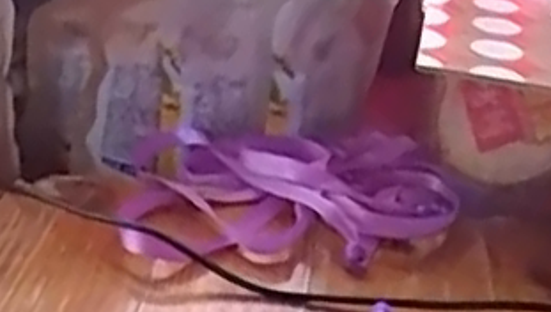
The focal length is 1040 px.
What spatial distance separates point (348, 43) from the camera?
579 mm

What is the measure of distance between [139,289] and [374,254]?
0.346 feet

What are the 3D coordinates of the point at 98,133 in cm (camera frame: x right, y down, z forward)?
(-9.7, -1.2, 56.8)

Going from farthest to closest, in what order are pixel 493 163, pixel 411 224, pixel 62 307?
pixel 493 163 → pixel 411 224 → pixel 62 307

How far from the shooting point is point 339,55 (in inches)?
23.23

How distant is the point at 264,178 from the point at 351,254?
6.5 cm

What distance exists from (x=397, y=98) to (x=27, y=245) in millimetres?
218

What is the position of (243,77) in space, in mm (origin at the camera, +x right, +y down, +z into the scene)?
(-17, -41, 545)

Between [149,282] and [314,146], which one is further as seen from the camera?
[314,146]

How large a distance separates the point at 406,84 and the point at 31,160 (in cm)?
21.5

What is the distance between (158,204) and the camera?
19.24 inches

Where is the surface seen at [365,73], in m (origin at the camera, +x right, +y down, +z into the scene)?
(0.050, -0.045, 0.575)

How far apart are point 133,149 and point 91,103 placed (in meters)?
0.03

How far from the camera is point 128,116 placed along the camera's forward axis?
558 mm

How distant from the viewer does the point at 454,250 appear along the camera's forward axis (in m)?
0.47

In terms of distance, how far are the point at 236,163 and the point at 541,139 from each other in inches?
5.94

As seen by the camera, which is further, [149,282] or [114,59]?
[114,59]

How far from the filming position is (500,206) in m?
0.53

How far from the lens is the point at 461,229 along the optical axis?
1.619ft

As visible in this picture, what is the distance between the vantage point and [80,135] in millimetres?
573

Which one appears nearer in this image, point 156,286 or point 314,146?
point 156,286

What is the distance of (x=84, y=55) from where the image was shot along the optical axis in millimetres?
551

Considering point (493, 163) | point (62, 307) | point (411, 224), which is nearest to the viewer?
point (62, 307)
